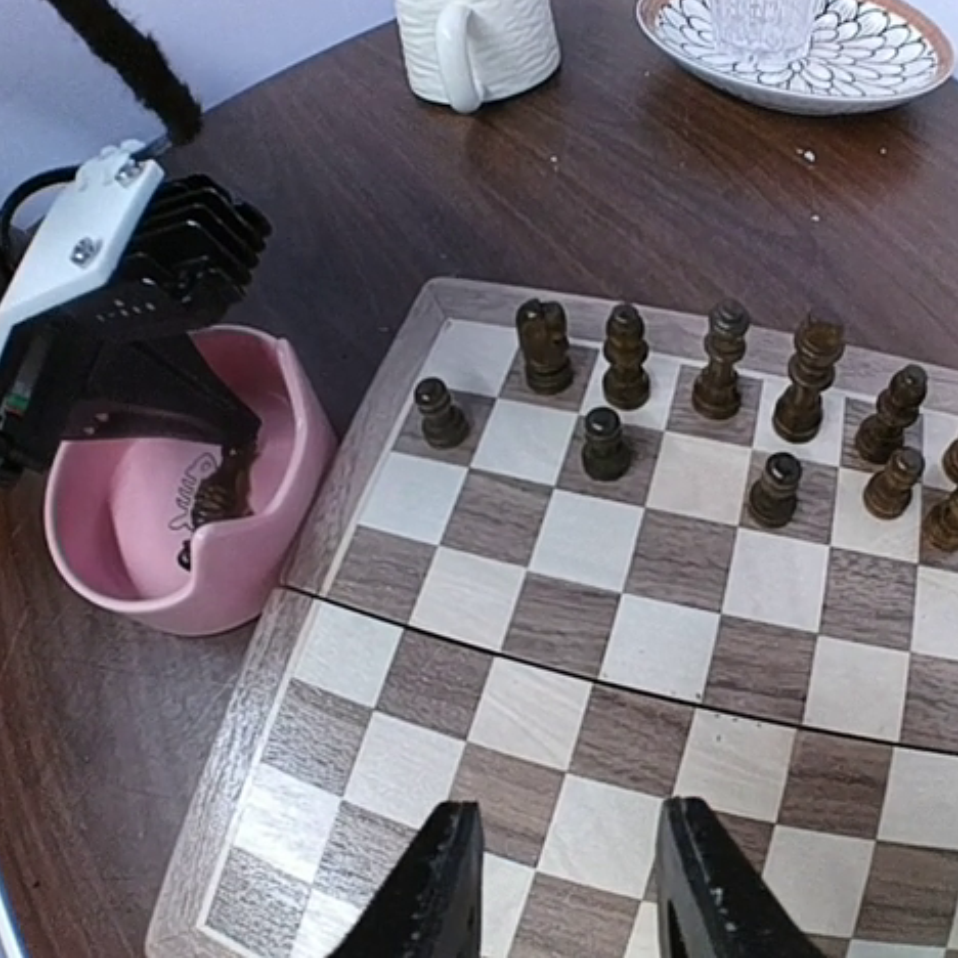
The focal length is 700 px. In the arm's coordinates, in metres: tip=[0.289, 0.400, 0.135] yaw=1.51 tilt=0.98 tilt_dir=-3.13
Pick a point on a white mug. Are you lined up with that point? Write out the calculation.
White mug: pixel (477, 35)
Where the gripper would land if lowered straight down: (604, 842)
Gap right in the image ≈ -0.053 m
Gap up in the image ≈ 0.394 m
Image right, in the arm's axes = (cos(yaw), sin(yaw)) = (cos(1.51), sin(1.51)) = (0.061, 0.998)
Image up, in the arm's axes = (-sin(yaw), cos(yaw)) = (-0.998, 0.061)
Move = gap right * image right + gap up * image up = -0.053 * (0.061, 0.998) + 0.394 * (-0.998, 0.061) = (-0.396, -0.029) m
Goal = tip + move = (0.289, 0.400) + (-0.396, -0.029) = (-0.107, 0.371) m
Length of the move = sqrt((-0.396)^2 + (-0.029)^2) = 0.397 m
Lined up (within 0.02 m)? 0.397 >= 0.02, so no
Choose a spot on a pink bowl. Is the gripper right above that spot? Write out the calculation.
Pink bowl: pixel (119, 496)
Where the gripper would land if lowered straight down: (604, 842)
Gap right in the image ≈ -0.208 m
Gap up in the image ≈ 0.127 m
Image right, in the arm's axes = (cos(yaw), sin(yaw)) = (cos(1.51), sin(1.51)) = (0.061, 0.998)
Image up, in the arm's axes = (-sin(yaw), cos(yaw)) = (-0.998, 0.061)
Move = gap right * image right + gap up * image up = -0.208 * (0.061, 0.998) + 0.127 * (-0.998, 0.061) = (-0.139, -0.200) m
Goal = tip + move = (0.289, 0.400) + (-0.139, -0.200) = (0.150, 0.200) m
Length of the move = sqrt((-0.139)^2 + (-0.200)^2) = 0.244 m
Lined up (within 0.02 m)? 0.244 >= 0.02, so no
